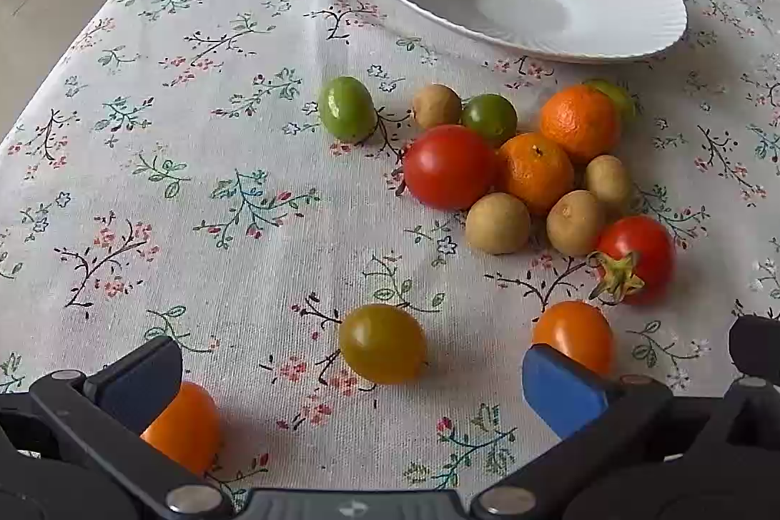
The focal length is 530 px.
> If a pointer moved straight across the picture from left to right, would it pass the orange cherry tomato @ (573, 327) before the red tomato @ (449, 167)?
No
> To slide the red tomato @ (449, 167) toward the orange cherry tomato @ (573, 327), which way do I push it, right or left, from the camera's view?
Right
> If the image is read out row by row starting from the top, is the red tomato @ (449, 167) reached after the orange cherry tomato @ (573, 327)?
No
